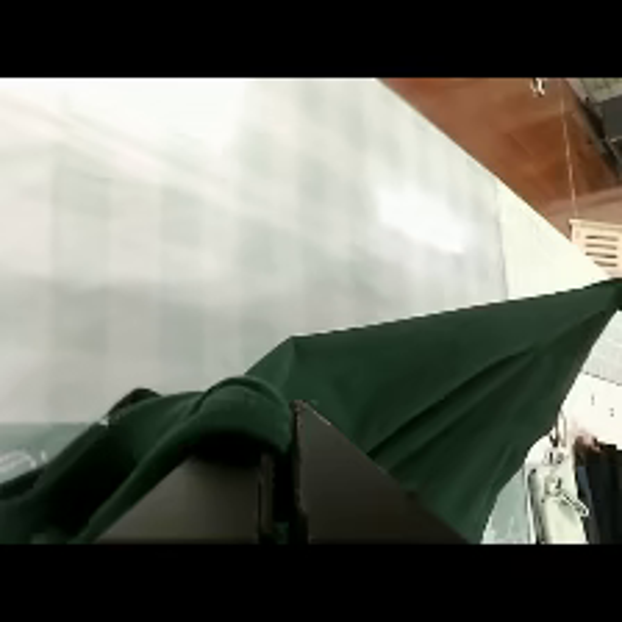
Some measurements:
Prompt: How far is the point at column 87, row 109 from the point at column 534, row 245, in cm?
Response: 83.5 centimeters

Prompt: What's the difference between how far the point at column 206, row 342 is and how far the point at column 20, row 362 is from the camera, in cm?
Response: 10.8 centimeters

Prompt: What's the difference between how far the point at column 287, row 242 is and how far the point at column 59, row 95 is from the camera, in cm?
Response: 15.0 centimeters

Prompt: Work out how far the point at column 534, row 245 is from the camera's viewpoint. (Unit: cm)
Response: 106.0 centimeters

